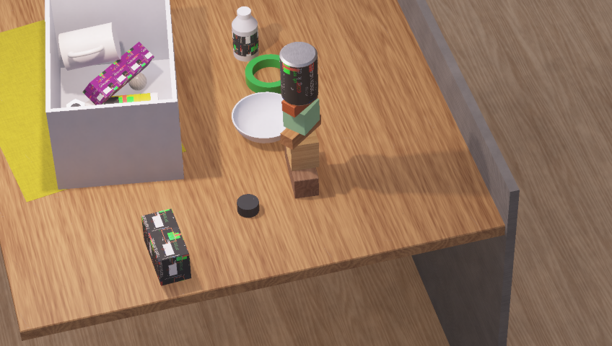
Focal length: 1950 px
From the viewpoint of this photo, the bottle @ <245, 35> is 4.2 metres away.
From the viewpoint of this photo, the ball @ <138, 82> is 4.2 metres away.
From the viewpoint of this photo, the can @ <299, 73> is 3.8 metres away.
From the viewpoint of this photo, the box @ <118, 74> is 4.1 metres away.
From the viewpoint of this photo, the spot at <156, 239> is 3.8 metres away.
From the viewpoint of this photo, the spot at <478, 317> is 4.3 metres away.
